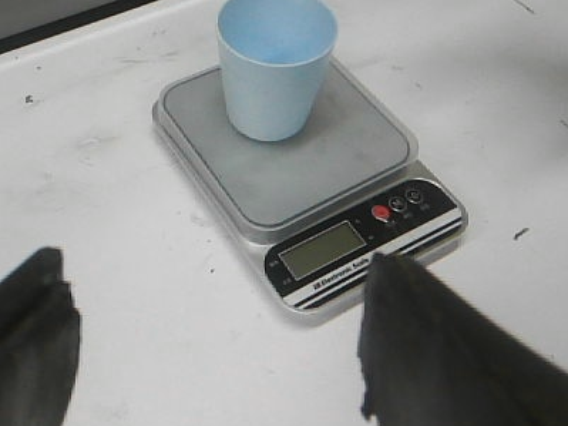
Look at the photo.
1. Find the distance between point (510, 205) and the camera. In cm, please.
I'd say 50.8 centimetres.
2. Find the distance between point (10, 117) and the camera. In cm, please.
I'd say 51.0 centimetres.
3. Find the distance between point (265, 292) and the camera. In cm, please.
I'd say 44.6 centimetres.
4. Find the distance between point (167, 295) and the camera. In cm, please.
I'd say 43.9 centimetres.
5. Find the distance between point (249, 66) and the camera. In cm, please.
I'd say 40.0 centimetres.
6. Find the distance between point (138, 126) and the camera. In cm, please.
I'd say 51.8 centimetres.
